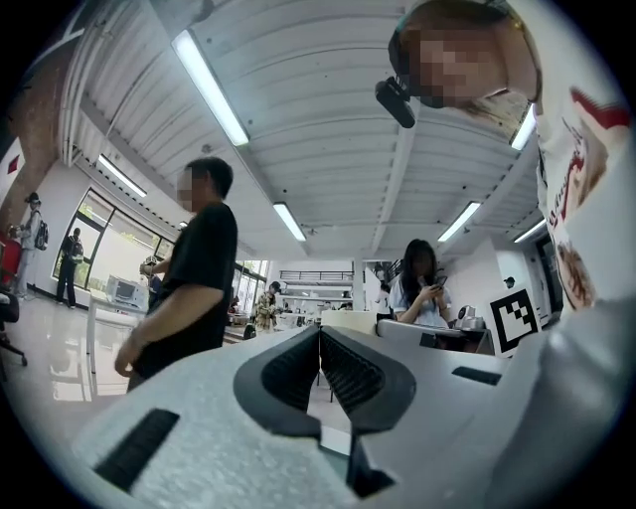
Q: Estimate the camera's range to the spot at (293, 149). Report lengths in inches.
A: Somewhere near 66.3 in.
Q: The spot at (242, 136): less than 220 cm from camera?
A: Yes.
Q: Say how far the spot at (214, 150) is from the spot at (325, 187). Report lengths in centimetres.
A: About 174.4 cm.
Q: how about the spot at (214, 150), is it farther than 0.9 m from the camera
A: Yes.
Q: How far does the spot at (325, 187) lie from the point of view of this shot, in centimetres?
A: Its depth is about 227.0 cm.
